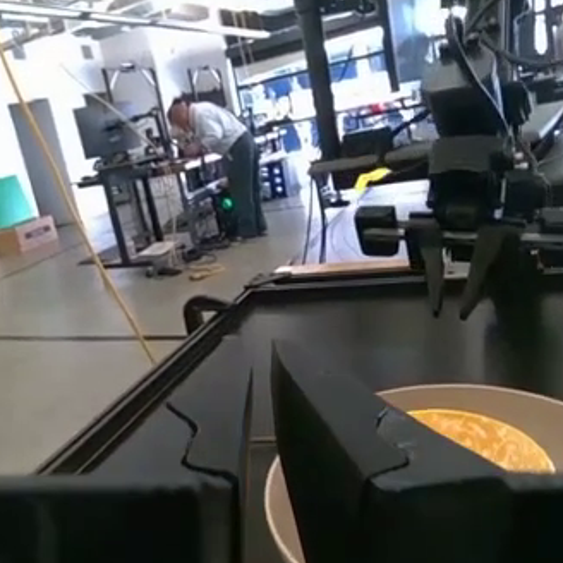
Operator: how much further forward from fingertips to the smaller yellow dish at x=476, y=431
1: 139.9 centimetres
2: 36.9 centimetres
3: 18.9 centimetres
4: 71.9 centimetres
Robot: 3: 18.9 centimetres
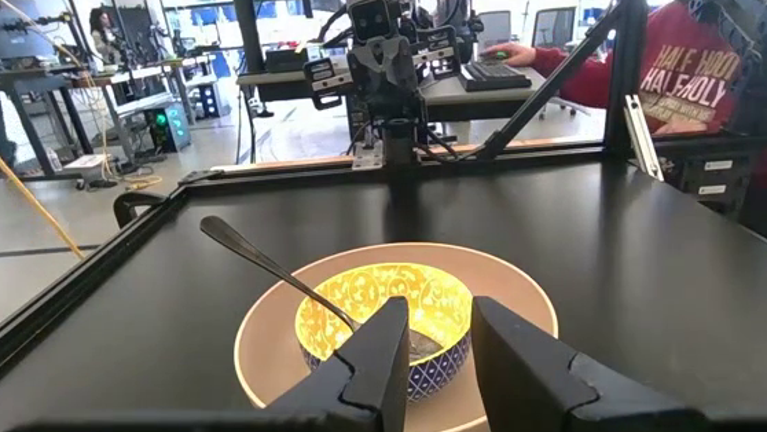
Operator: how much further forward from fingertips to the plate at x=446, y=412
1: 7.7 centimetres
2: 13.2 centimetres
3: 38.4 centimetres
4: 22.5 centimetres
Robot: 2: 13.2 centimetres
